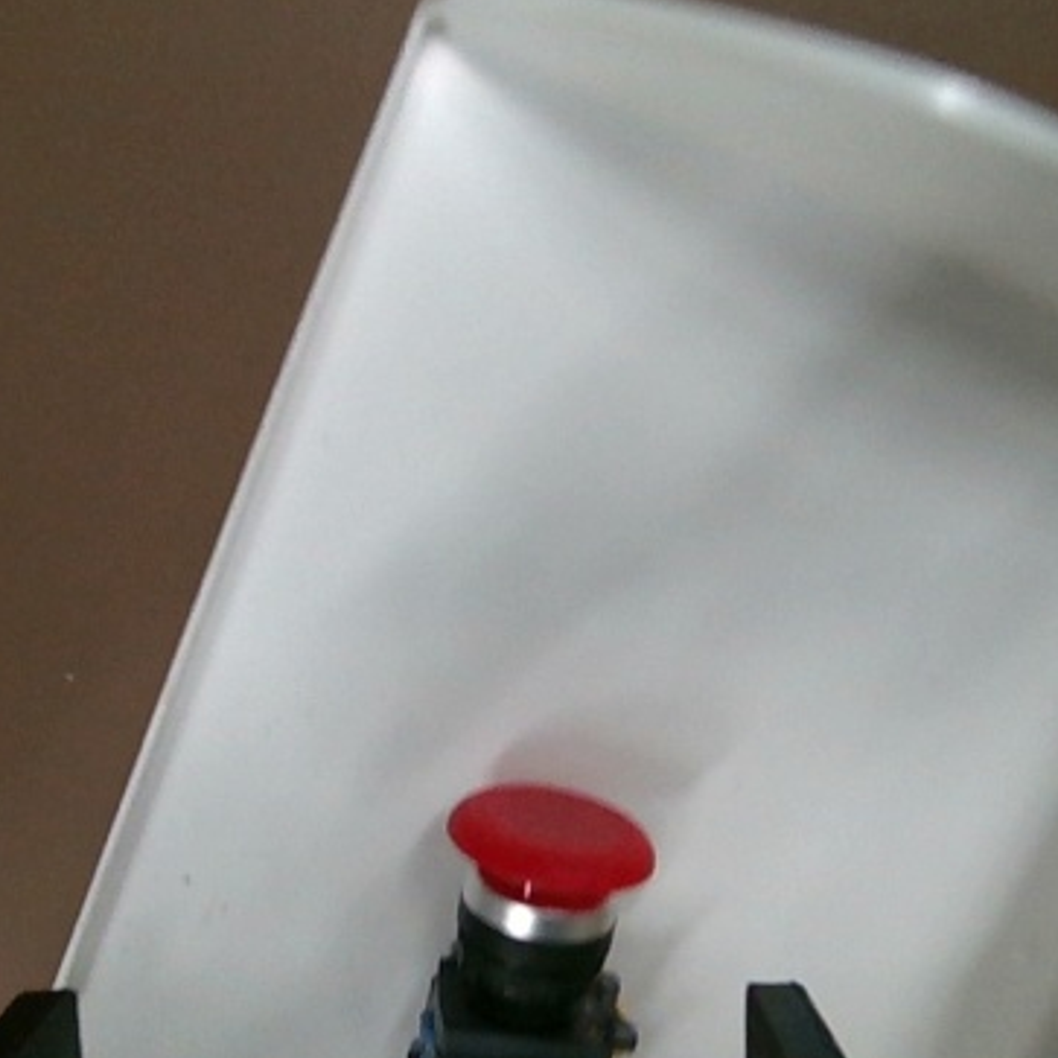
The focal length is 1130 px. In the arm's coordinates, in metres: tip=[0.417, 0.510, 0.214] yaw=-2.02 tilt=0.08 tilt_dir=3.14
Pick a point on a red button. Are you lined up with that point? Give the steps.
Red button: pixel (555, 849)
Going straight down, the gripper lands at: (419, 796)
Error right in the image ≈ 0.028 m
Error up in the image ≈ -0.008 m
Image right, in the arm's axes = (cos(yaw), sin(yaw)) = (cos(-2.02), sin(-2.02)) = (-0.434, -0.901)
Image up, in the arm's axes = (-sin(yaw), cos(yaw)) = (0.901, -0.434)
Move = error right · image right + error up · image up = 0.028 · (-0.434, -0.901) + (-0.008) · (0.901, -0.434) = (-0.019, -0.022) m
Target = tip + move = (0.417, 0.510) + (-0.019, -0.022) = (0.398, 0.488) m
Length of the move = √((-0.019)² + (-0.022)²) = 0.029 m
Lined up (within 0.02 m)? 0.029 ≥ 0.02, so no
